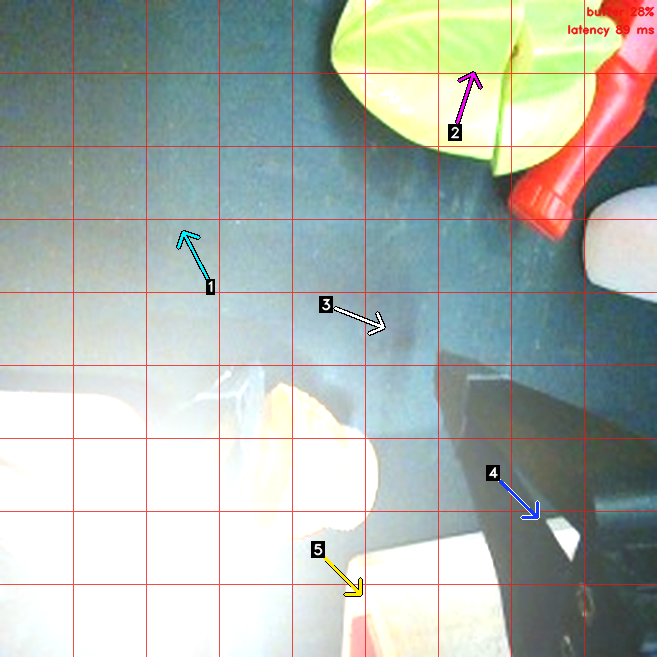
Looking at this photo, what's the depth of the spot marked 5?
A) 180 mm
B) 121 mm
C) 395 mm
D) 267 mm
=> A) 180 mm
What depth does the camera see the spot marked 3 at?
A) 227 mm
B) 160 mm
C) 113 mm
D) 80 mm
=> B) 160 mm
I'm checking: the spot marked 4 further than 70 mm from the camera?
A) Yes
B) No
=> A) Yes
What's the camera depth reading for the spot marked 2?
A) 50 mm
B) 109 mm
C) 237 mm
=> B) 109 mm
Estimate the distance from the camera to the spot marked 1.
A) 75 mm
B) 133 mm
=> B) 133 mm
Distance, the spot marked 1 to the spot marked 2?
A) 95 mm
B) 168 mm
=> A) 95 mm
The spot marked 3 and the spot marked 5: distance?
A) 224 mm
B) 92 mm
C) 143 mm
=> B) 92 mm
